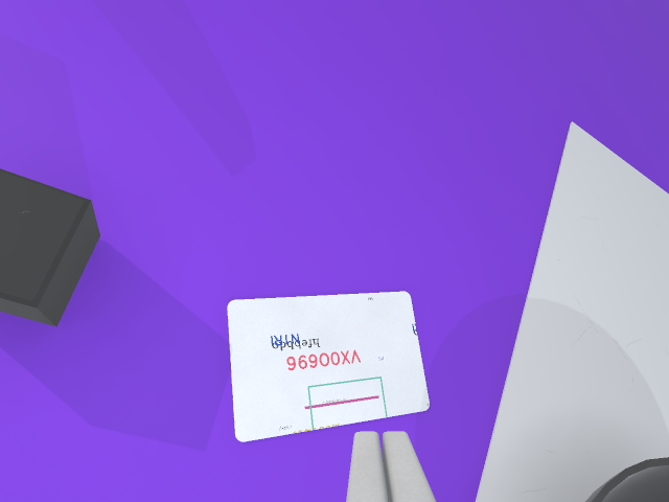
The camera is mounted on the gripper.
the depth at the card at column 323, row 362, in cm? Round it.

19 centimetres

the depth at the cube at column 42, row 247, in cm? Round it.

13 centimetres

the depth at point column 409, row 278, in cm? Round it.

22 centimetres

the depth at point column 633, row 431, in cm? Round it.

24 centimetres

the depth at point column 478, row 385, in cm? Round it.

22 centimetres

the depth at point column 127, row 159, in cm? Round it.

19 centimetres

